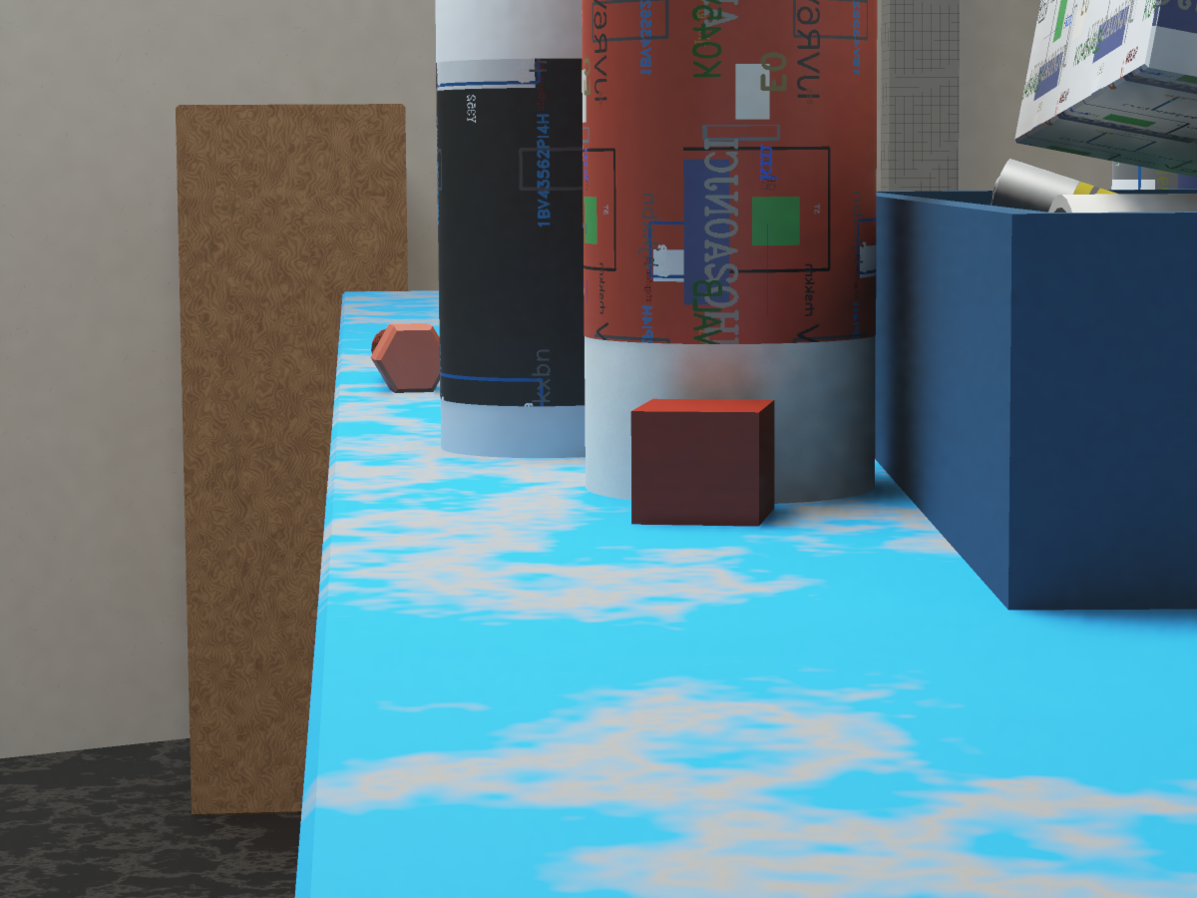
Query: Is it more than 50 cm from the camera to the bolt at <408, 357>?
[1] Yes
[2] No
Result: [1] Yes
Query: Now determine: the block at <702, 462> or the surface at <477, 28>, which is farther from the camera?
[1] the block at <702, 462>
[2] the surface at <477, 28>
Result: [2] the surface at <477, 28>
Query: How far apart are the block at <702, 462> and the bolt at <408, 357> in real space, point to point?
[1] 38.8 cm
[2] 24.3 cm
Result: [1] 38.8 cm
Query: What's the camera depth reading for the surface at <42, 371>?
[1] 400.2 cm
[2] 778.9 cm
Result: [1] 400.2 cm
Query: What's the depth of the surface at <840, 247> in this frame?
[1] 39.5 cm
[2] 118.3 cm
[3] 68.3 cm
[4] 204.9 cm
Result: [3] 68.3 cm
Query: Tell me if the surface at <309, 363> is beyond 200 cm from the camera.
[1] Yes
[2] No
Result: [1] Yes
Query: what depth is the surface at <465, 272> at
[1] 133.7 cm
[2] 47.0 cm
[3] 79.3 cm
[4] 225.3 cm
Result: [3] 79.3 cm
